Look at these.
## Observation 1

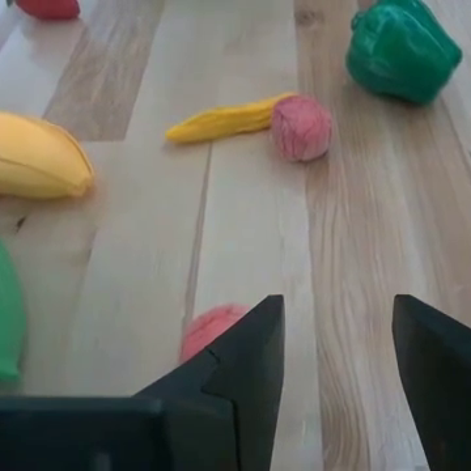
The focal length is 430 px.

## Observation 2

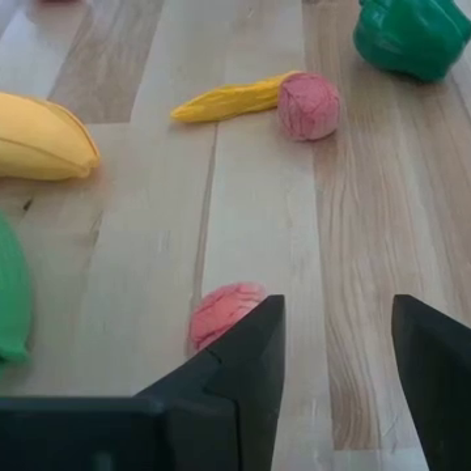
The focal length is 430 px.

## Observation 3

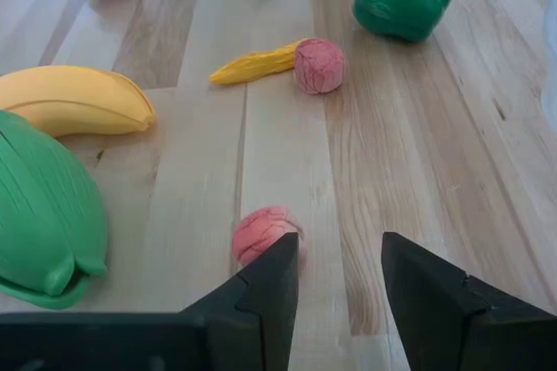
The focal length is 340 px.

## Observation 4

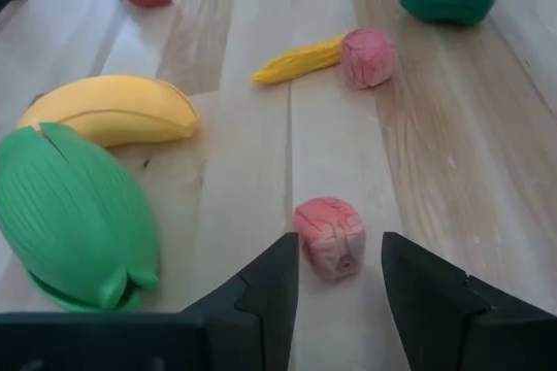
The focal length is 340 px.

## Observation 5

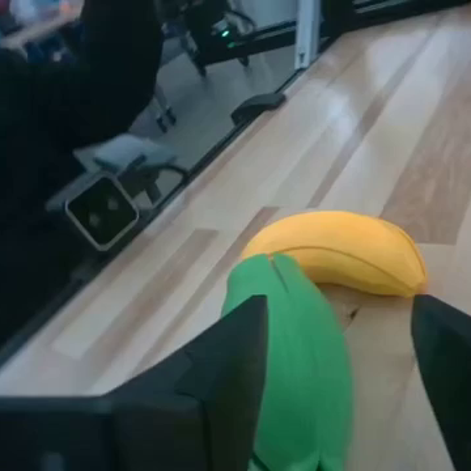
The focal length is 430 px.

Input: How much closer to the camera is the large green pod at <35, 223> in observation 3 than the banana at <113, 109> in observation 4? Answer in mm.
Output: 45 millimetres
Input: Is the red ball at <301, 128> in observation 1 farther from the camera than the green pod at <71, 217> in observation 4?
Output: yes
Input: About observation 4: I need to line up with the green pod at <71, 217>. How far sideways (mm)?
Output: 91 millimetres left
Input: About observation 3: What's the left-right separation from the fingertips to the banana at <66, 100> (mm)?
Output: 129 millimetres left
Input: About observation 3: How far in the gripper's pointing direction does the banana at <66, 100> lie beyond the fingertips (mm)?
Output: 70 millimetres
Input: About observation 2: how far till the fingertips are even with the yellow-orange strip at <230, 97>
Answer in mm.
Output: 113 millimetres
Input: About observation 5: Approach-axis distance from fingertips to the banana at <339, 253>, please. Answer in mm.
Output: 76 millimetres
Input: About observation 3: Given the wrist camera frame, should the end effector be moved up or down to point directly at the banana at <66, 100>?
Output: up
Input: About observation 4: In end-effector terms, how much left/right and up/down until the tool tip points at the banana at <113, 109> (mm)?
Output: 105 millimetres left, 35 millimetres up
